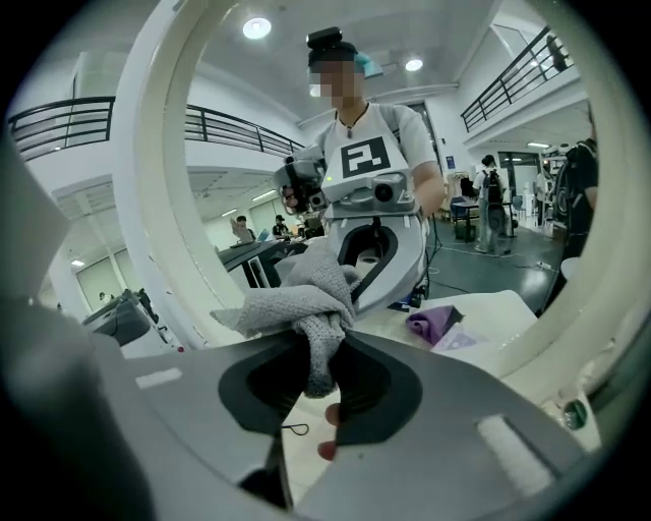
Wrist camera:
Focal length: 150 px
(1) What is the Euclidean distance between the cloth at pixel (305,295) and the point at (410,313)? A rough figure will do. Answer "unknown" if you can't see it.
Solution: Roughly 0.48 m
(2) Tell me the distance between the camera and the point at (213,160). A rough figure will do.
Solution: Roughly 2.10 m
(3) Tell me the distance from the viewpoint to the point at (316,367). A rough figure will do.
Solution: Roughly 0.09 m
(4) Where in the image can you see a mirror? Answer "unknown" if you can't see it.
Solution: unknown
